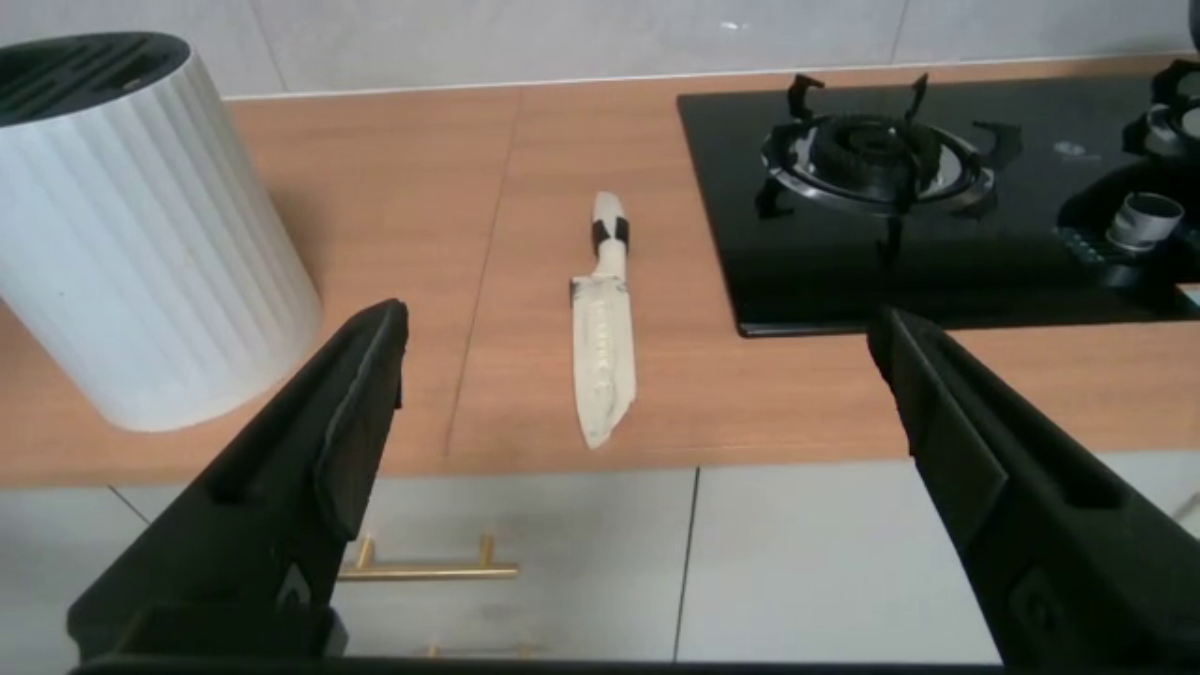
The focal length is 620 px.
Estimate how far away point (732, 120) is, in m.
0.639
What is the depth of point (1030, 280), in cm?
47.0
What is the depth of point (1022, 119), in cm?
64.2
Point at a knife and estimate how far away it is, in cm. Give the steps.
Position in the image: (604, 338)
Endpoints: (572, 321), (630, 319)
Size in the image = √((630 - 572)² + (321 - 319)²) = 58 px
True size ≈ 4.0 cm
Distance from the camera = focal length · true size / size in the image = 620 · 4.0 / 58 = 42.8 cm
